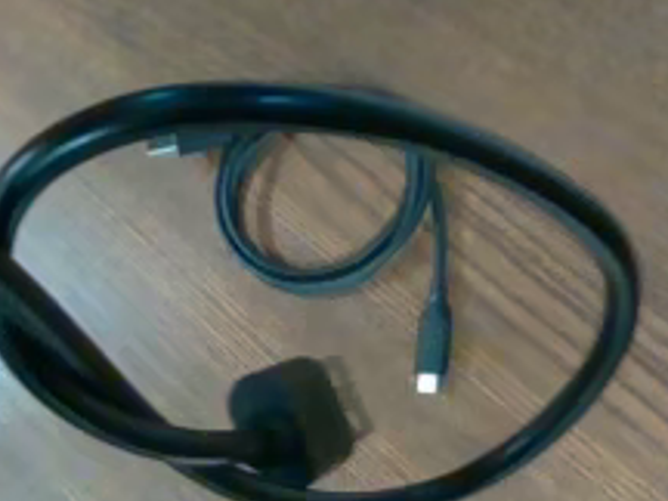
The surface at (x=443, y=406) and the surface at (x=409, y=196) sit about 8.3 centimeters from each other.
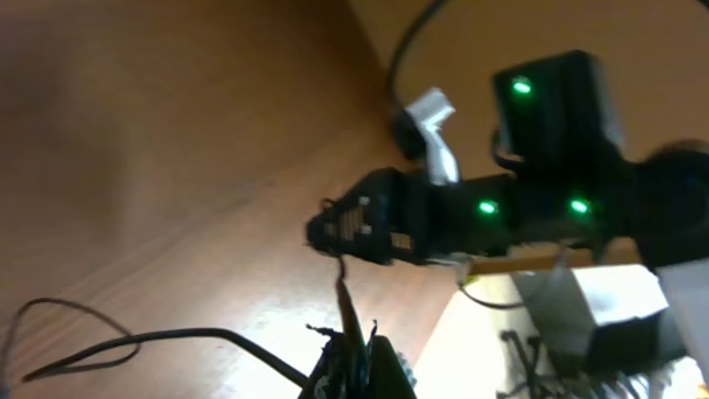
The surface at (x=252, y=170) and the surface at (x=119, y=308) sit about 22.5 centimeters from each other.
